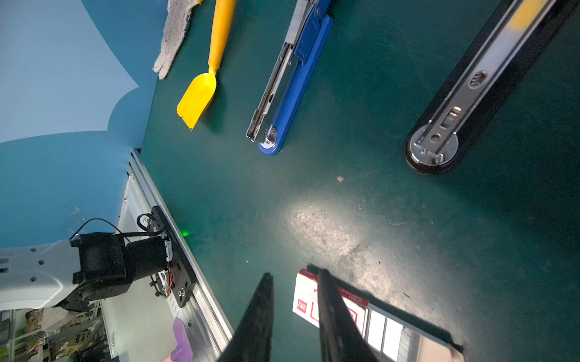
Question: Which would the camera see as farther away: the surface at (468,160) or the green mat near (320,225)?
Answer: The green mat near (320,225) is the farther one.

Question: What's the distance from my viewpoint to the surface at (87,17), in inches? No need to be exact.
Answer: About 16 in.

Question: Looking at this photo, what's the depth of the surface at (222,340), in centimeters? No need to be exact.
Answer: 30 cm, roughly.

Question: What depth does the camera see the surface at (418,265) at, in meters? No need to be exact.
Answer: It's about 0.16 m away.

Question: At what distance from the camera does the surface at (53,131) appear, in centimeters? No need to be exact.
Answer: Around 44 cm.

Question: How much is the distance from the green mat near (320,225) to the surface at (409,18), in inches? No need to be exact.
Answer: Estimated: 7 in.

